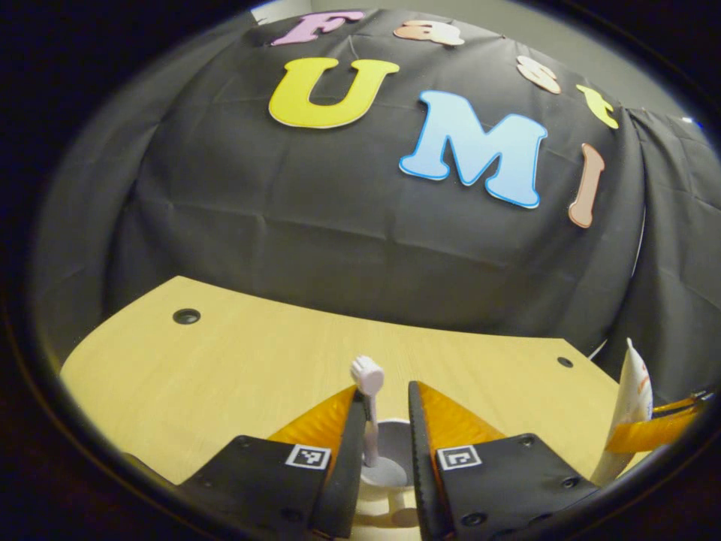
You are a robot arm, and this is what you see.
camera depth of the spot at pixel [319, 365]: 36 cm
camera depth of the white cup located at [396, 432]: 18 cm
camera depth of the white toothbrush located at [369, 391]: 11 cm
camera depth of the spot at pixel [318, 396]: 29 cm
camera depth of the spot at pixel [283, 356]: 36 cm
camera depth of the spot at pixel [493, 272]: 57 cm
